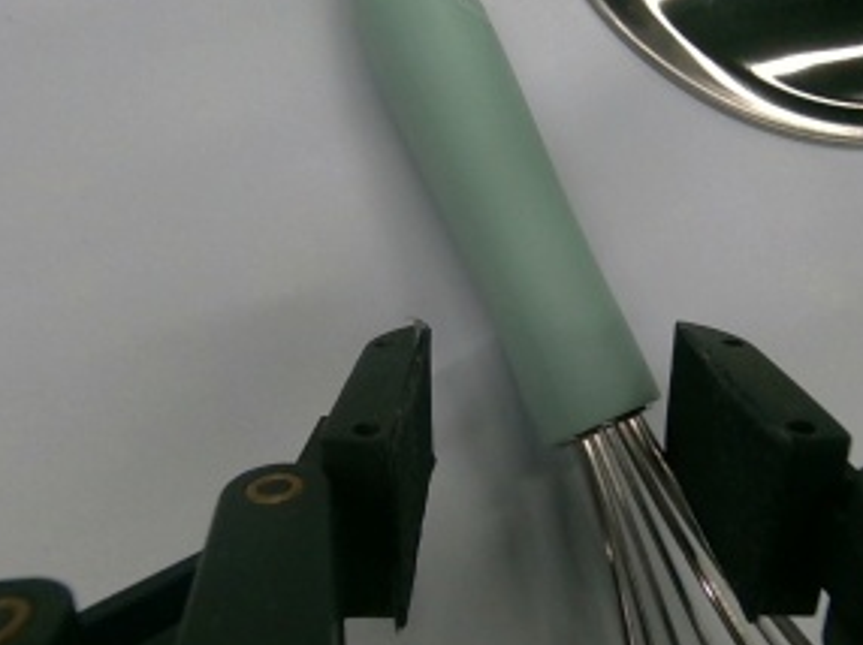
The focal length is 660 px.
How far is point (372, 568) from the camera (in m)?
0.074
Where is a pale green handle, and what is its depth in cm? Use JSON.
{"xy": [448, 85], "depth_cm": 12.5}
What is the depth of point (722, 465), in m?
0.083
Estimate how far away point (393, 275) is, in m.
0.134
